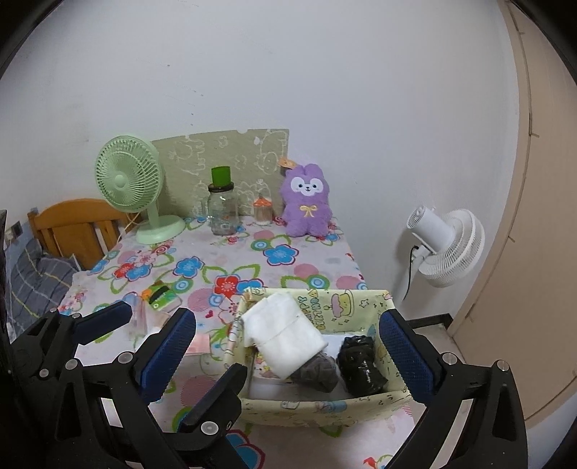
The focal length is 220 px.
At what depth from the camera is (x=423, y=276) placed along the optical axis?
643 millimetres

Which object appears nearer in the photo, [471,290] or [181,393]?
[181,393]

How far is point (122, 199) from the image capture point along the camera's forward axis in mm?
451

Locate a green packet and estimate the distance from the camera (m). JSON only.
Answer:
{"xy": [161, 294], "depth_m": 0.362}

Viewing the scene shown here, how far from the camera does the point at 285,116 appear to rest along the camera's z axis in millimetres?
575

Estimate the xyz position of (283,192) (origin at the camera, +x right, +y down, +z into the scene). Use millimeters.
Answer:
(-10, -156, 622)

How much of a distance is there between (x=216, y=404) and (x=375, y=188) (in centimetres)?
75.1

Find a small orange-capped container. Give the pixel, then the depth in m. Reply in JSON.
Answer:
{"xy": [262, 211], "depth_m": 0.641}

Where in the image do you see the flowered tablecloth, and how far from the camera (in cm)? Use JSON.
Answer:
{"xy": [216, 260], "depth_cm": 50.5}

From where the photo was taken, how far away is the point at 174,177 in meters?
0.654

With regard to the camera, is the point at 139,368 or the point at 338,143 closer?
the point at 139,368

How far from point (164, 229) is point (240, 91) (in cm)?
47.2

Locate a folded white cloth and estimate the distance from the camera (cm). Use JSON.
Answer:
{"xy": [285, 334], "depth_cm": 23.7}

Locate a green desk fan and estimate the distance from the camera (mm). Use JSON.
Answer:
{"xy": [133, 184], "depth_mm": 434}

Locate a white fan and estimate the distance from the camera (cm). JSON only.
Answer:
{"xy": [447, 245], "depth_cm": 57.4}

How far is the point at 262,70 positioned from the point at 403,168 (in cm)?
55.4

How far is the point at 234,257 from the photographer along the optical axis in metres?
0.516

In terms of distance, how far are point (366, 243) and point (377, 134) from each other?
40.2cm

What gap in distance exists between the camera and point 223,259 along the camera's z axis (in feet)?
1.679

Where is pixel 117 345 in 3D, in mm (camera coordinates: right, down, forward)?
(-295, 170, 276)

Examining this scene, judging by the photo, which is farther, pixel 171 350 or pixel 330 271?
pixel 330 271

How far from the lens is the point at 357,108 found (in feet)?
1.826

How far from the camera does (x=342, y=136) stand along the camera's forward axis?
0.608 meters
